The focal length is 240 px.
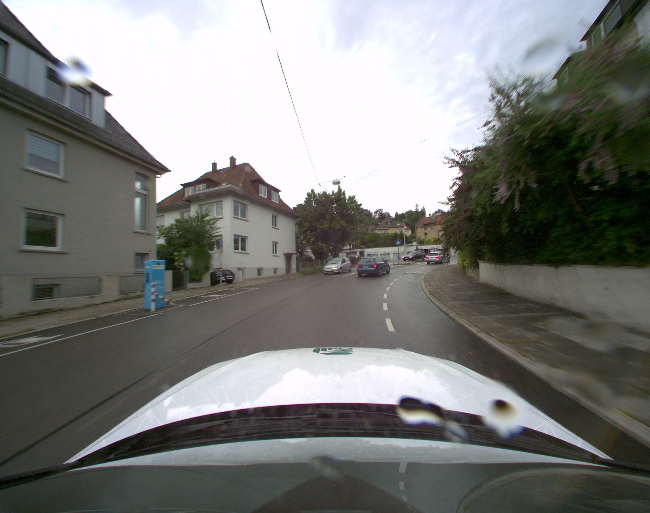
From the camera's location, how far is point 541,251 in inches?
241

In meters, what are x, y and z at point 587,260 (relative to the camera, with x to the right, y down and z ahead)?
(5.31, 0.11, 5.02)

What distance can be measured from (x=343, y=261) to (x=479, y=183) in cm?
1689

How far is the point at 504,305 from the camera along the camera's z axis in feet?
20.6

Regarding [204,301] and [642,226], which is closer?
[642,226]

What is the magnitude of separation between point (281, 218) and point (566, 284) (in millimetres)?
25447

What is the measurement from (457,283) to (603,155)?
8.01 metres

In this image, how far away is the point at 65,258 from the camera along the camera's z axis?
10073 mm

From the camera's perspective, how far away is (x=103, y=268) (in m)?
11.4

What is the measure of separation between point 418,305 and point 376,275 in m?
10.3

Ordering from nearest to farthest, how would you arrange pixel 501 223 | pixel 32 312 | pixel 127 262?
pixel 501 223, pixel 32 312, pixel 127 262

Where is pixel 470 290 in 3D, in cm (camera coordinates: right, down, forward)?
(512, 128, 885)

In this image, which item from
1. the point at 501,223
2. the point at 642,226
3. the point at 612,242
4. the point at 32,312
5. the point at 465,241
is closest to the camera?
the point at 642,226

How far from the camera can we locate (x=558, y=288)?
5.79 m

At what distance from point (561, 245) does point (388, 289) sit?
6.26m

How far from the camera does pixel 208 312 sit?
7407 mm

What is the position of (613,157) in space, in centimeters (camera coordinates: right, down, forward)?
(425, -144, 364)

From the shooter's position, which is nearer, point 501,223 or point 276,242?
point 501,223

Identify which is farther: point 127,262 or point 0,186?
point 127,262

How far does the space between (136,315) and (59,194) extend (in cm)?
680

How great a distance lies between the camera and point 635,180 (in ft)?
12.2

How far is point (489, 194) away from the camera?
5838mm

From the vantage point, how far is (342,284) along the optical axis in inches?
513
